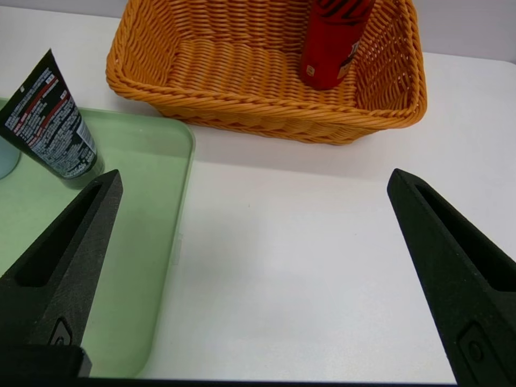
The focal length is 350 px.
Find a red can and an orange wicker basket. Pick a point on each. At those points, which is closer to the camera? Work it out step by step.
Red can: pixel (339, 16), depth ≈ 31.8 cm
Orange wicker basket: pixel (202, 61), depth ≈ 43.1 cm
Compare the depths: 31.8 < 43.1
Answer: red can
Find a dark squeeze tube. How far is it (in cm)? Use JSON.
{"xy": [38, 121], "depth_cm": 27.6}
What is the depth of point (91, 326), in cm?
30.6
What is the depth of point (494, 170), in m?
0.39
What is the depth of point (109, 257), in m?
0.33
